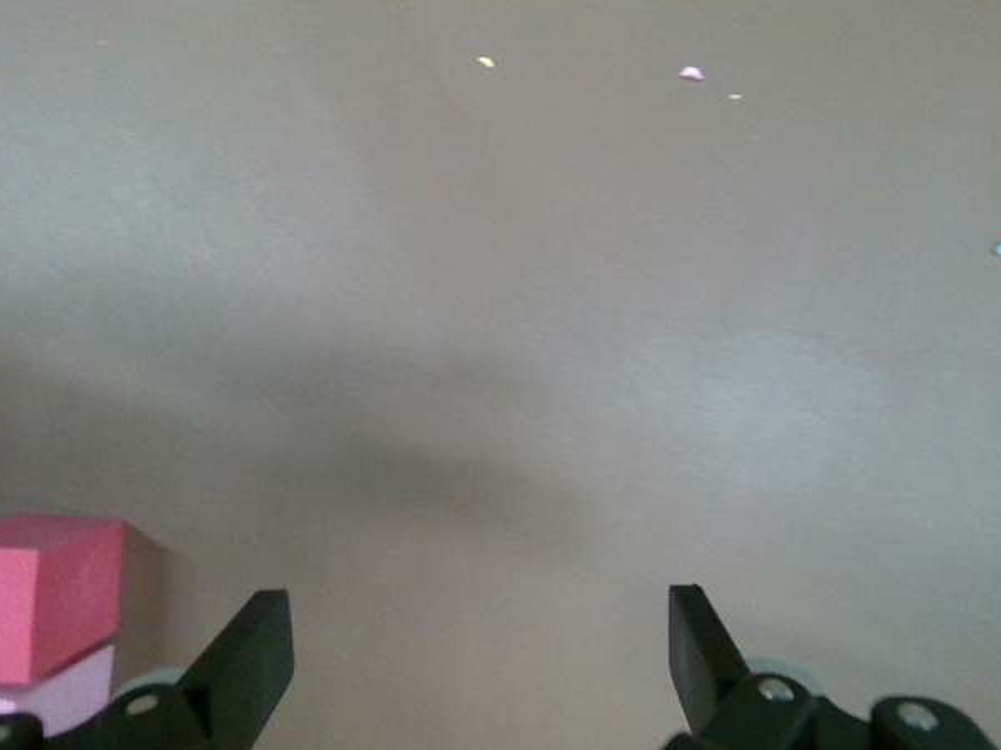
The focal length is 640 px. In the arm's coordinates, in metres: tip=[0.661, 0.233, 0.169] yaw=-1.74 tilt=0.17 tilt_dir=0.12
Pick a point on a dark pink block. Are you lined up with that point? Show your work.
Dark pink block: pixel (52, 564)
Spot straight below the gripper: (516, 489)
Error right in the picture ≈ -0.208 m
Error up in the picture ≈ -0.023 m
Picture right, in the arm's axes = (cos(yaw), sin(yaw)) = (cos(-1.74), sin(-1.74)) = (-0.168, -0.986)
Picture up, in the arm's axes = (-sin(yaw), cos(yaw)) = (0.986, -0.168)
Move = error right * picture right + error up * picture up = -0.208 * (-0.168, -0.986) + (-0.023) * (0.986, -0.168) = (0.012, 0.209) m
Goal = tip + move = (0.661, 0.233) + (0.012, 0.209) = (0.673, 0.442) m
Distance to move = sqrt(0.012^2 + 0.209^2) = 0.209 m
Lined up (within 0.02 m)? 0.209 >= 0.02, so no
